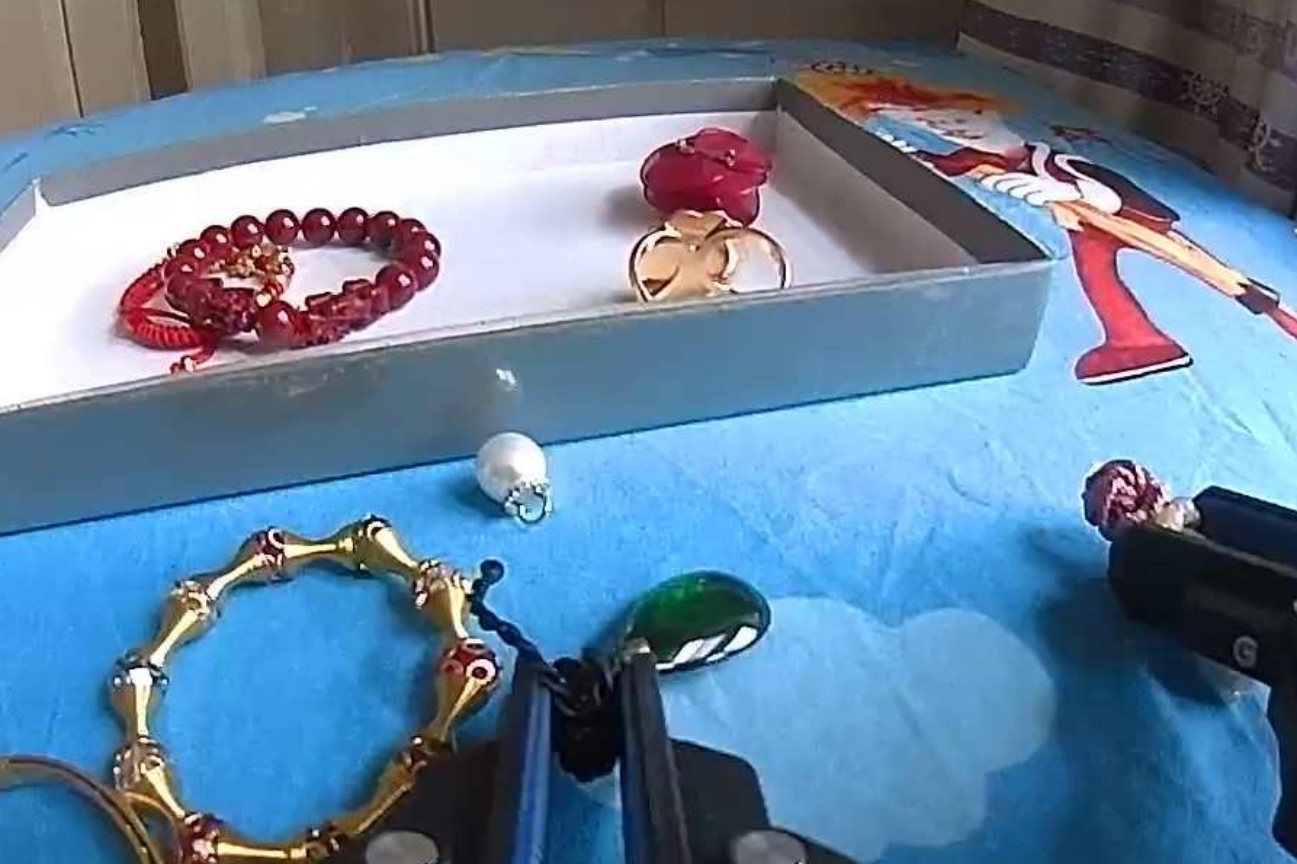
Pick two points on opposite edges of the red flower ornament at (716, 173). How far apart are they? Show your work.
Physical size ≈ 4.0 cm
Edges: (641, 165), (769, 179)
Size in the image = √((769 − 641)² + (179 − 165)²) = 129 px
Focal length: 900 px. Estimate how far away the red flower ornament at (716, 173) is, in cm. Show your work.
Depth = focal length × physical size / size in the image = 900 × 4.0 / 129 = 27.9 cm
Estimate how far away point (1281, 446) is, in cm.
19.0
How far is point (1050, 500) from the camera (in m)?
0.176
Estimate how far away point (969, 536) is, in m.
0.168
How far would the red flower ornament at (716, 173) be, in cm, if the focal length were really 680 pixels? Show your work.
Depth = focal length × physical size / size in the image = 680 × 4.0 / 129 = 21.1 cm
